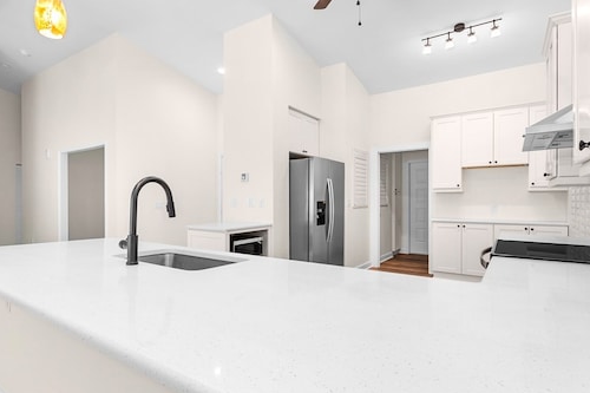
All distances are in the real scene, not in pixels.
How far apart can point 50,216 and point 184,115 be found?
112 inches

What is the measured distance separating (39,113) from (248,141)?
447 centimetres

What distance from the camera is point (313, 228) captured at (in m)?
3.93

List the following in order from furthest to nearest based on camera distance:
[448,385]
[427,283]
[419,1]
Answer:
[419,1] > [427,283] > [448,385]

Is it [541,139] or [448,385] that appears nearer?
[448,385]

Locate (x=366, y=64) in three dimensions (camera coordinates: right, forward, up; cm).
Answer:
(99, 481, 185)

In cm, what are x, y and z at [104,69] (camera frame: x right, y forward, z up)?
(-273, 467, 181)

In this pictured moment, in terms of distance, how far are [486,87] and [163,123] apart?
485 centimetres

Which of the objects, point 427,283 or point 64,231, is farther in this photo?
point 64,231

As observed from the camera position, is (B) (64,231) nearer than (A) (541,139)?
No

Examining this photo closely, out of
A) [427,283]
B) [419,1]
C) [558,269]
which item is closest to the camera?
[427,283]

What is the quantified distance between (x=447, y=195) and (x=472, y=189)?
33 cm

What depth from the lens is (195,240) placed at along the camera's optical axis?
3363 millimetres

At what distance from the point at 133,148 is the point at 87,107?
104cm

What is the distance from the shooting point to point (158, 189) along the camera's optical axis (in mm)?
5026

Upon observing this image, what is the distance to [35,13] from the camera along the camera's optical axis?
1.75 metres

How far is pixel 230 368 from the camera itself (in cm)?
51

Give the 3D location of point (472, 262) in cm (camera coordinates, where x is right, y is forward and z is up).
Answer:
(235, 445, -89)

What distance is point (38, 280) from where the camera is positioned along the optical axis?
106 cm

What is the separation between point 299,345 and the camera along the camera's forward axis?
0.60m

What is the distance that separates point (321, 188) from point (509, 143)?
8.31ft

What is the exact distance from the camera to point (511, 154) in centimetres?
442

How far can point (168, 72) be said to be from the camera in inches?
211
